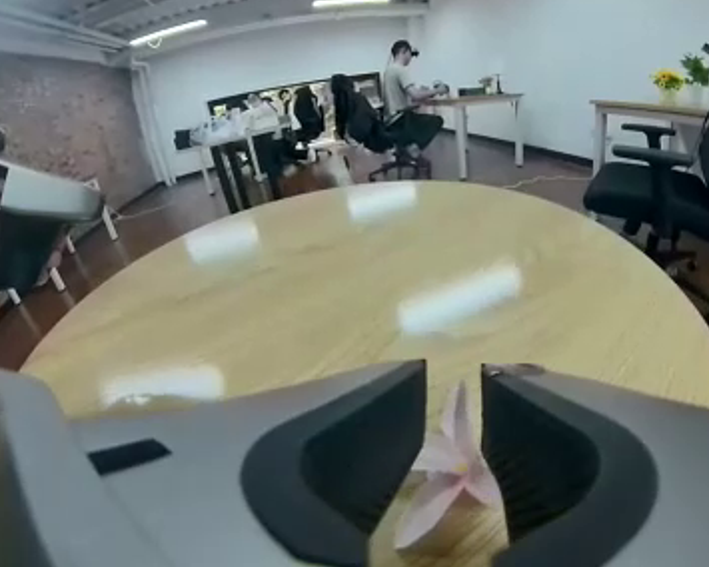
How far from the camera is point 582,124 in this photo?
191.8cm

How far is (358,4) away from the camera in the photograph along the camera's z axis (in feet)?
11.780

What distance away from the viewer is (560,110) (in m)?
2.081

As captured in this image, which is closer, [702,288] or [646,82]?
[702,288]

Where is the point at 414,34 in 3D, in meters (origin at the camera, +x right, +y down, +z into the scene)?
(0.763, -4.248, 4.071)

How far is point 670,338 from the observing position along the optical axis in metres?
0.140

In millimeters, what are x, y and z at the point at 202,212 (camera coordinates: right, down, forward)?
(-1656, -689, 3247)

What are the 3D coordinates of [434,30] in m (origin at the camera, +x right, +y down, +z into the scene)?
(0.992, -3.891, 3.560)

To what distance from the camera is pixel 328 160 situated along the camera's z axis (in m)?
4.110

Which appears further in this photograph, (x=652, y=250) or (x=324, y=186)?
(x=324, y=186)

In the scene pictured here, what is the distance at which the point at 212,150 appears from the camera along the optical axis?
2.104 m

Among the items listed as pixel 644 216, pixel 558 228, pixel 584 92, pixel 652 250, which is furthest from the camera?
pixel 584 92

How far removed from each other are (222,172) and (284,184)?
1259 mm

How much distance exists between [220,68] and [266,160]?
342.4 cm

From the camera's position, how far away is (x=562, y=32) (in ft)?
5.307

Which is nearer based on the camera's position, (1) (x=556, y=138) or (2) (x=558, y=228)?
(2) (x=558, y=228)

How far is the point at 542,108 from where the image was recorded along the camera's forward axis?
2.296m

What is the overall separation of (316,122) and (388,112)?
2.264 meters

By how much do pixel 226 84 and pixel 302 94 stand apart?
149.0 cm

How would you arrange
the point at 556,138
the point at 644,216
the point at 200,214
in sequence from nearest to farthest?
1. the point at 644,216
2. the point at 556,138
3. the point at 200,214

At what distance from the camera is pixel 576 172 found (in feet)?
6.711

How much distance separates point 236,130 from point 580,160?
9.734 feet

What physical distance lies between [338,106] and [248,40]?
3.437 m
